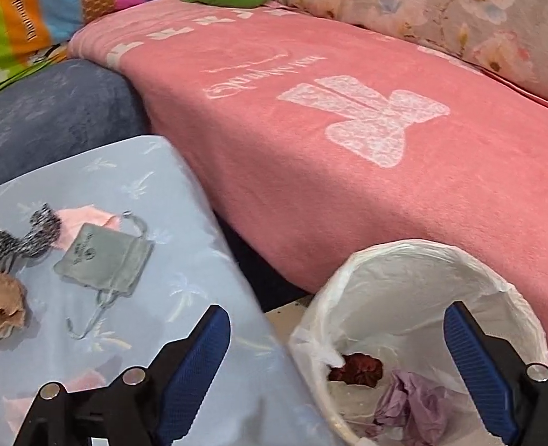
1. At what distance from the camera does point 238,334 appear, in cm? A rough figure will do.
27 cm
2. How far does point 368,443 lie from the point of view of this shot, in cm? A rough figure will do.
20 cm
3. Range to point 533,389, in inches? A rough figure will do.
2 in
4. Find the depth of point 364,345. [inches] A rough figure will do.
17 in
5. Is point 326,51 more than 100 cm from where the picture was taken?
no
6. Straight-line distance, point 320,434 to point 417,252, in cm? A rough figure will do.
22 cm
